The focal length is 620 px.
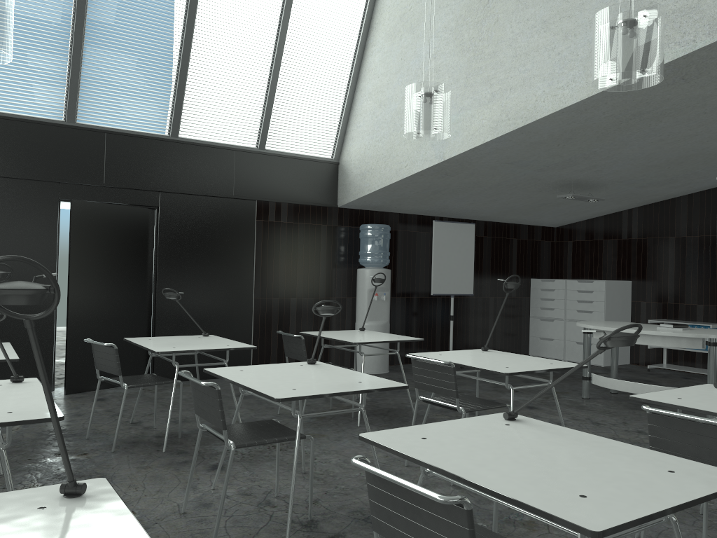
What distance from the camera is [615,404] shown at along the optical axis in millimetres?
5862

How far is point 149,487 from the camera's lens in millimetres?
3366

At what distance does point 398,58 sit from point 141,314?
3.82m

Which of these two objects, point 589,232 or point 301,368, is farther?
point 589,232

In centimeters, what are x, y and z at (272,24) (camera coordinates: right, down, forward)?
(-93, -262, 665)

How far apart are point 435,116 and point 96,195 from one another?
11.5ft

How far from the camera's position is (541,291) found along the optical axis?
30.3ft

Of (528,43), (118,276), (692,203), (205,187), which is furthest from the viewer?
(692,203)

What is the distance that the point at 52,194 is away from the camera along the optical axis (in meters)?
5.85

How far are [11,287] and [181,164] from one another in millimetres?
5637

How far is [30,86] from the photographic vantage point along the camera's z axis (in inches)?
225

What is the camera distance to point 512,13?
17.6ft

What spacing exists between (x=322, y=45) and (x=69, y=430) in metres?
4.79

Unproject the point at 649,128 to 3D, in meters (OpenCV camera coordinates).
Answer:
(2.54, -1.23, 5.43)

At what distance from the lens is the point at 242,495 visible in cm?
329

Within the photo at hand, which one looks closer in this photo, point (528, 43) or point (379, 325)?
point (528, 43)

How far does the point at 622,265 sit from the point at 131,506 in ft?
24.9

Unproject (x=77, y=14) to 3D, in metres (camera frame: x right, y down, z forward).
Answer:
(-2.57, -2.33, 5.68)

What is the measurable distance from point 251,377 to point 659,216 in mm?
7116

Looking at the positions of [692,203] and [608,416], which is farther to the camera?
[692,203]

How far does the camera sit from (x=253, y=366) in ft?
11.2

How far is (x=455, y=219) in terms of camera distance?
8627mm

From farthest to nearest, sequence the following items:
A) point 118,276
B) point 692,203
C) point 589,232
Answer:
point 589,232 → point 692,203 → point 118,276
